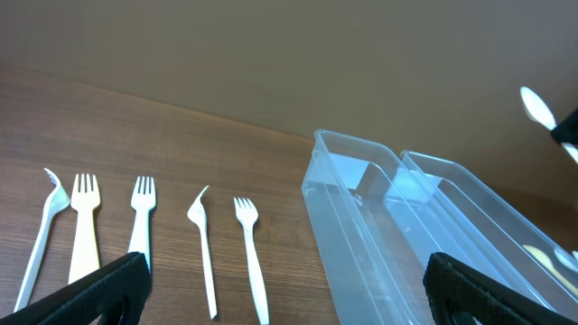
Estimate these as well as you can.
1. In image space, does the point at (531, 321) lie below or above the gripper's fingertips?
Below.
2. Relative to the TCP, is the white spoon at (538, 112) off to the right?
Yes.
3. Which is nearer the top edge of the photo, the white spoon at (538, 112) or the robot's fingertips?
The white spoon at (538, 112).
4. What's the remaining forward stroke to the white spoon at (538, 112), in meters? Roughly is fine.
0.27m.
